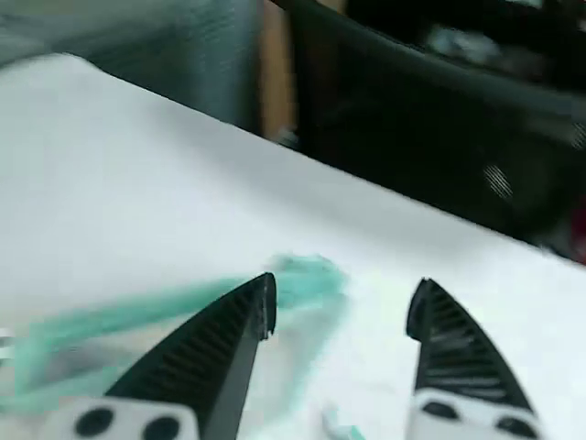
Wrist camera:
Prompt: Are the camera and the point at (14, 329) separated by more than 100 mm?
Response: yes

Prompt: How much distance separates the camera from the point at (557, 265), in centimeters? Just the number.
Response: 47.5

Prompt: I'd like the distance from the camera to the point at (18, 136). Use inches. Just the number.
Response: 20.5

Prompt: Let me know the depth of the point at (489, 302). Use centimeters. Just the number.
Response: 42.7

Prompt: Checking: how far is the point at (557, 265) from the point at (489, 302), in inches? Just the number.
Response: 4.6

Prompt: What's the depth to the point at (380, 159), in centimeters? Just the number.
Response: 63.6

